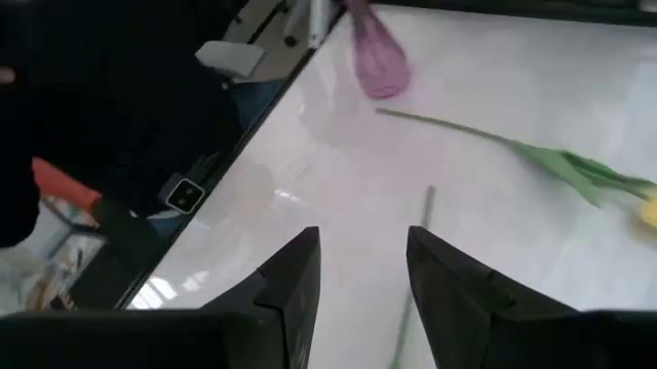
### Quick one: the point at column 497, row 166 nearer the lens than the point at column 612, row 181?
no

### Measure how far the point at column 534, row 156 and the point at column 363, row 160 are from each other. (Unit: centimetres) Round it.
19 centimetres

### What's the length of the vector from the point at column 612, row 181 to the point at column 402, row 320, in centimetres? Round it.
23 centimetres

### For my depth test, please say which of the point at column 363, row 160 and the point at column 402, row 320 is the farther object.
the point at column 363, row 160

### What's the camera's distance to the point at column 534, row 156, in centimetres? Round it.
33 centimetres

